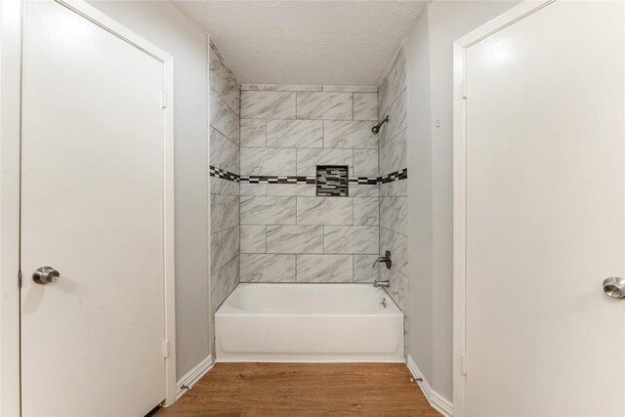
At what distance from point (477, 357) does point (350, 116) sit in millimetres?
2301

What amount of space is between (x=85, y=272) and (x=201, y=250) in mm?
730

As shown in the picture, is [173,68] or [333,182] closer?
[173,68]

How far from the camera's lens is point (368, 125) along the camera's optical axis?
2.79m

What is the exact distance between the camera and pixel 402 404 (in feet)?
5.16

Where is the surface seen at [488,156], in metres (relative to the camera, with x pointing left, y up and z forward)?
(-0.86, 0.25, 1.27)

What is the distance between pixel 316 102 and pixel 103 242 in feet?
7.41

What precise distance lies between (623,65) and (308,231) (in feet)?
7.62

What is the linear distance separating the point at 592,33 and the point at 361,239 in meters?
2.14

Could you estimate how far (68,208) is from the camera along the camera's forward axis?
3.57ft

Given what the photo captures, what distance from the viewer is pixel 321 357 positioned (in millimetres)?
2010

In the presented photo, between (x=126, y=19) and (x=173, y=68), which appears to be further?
(x=173, y=68)

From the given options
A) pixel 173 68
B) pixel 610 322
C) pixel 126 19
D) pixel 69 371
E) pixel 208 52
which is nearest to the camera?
pixel 610 322

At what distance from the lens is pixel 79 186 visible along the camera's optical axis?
1121mm

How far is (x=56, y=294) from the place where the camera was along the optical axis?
104cm

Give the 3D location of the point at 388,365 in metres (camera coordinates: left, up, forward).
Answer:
(-0.57, -1.18, 1.96)

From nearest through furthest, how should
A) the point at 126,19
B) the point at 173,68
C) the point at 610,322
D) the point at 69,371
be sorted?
the point at 610,322
the point at 69,371
the point at 126,19
the point at 173,68

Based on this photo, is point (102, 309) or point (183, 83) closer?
point (102, 309)

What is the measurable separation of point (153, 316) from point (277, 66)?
219 centimetres

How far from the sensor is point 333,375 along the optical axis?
185 centimetres

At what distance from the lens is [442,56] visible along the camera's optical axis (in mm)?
1504

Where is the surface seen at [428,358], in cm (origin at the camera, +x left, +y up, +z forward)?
(-73, -94, 163)

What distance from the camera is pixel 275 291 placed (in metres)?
2.69
